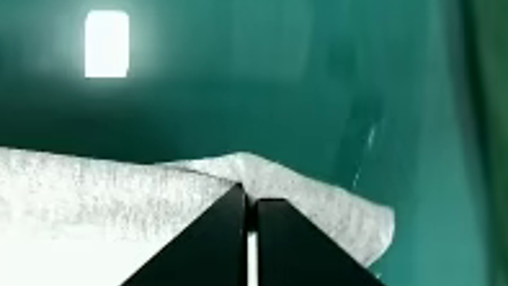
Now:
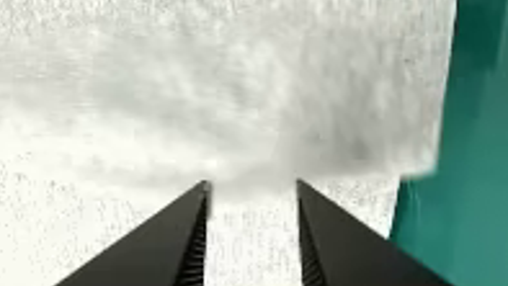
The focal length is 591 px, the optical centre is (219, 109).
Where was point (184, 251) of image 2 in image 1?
on the gripper
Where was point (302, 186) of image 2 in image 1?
on the gripper
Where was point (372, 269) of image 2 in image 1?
on the gripper
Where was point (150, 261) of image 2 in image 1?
on the gripper
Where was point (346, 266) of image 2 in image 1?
on the gripper
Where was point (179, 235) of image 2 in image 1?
on the gripper
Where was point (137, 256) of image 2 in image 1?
on the gripper
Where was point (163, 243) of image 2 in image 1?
on the gripper
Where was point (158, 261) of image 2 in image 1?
on the gripper
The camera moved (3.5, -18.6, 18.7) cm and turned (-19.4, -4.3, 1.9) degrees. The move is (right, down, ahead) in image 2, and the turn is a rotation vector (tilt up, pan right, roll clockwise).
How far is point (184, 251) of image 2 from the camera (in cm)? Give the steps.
Match in image 1: it moves with the camera, so can't triangulate
Depth by eye ≈ 13.1 cm
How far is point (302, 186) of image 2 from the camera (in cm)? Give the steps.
Match in image 1: it moves with the camera, so can't triangulate
Depth by eye ≈ 16.1 cm
